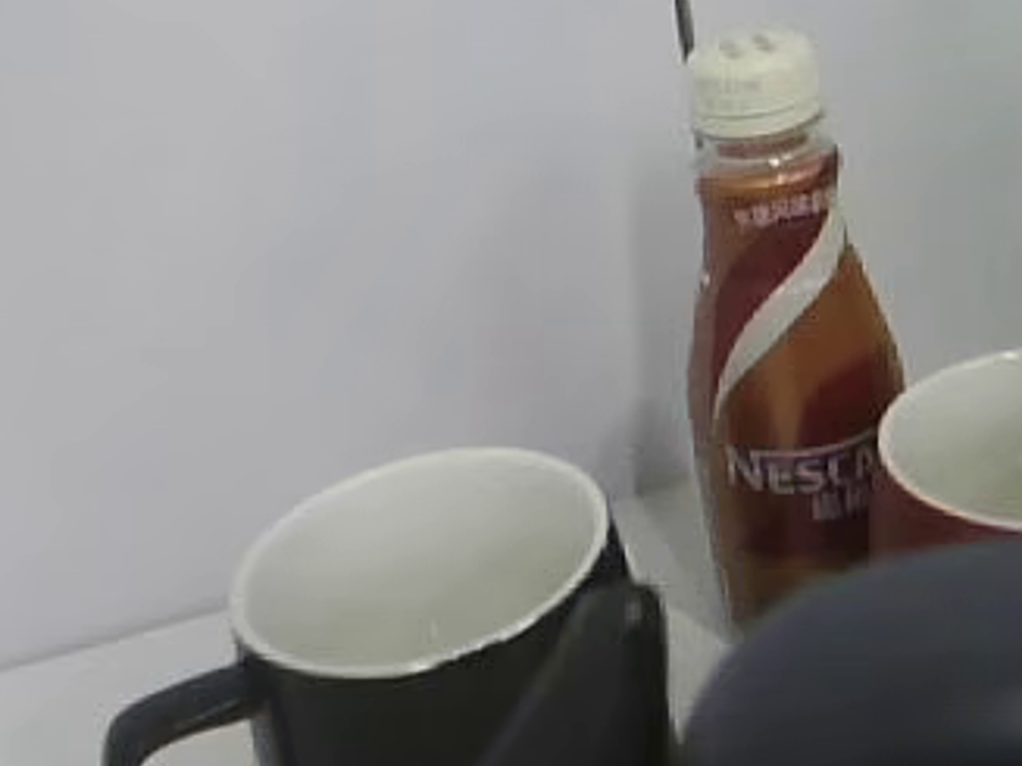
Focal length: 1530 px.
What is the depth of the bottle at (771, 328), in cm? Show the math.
True size ≈ 4.8 cm
Edge pixels: (695, 328), (886, 328)
Size in pixels = 886 - 695 = 191 px
Depth = focal length · true size / size in pixels = 1530 · 4.8 / 191 = 38.5 cm
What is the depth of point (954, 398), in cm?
35.9
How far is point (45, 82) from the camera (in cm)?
40.9
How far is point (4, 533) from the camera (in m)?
0.45
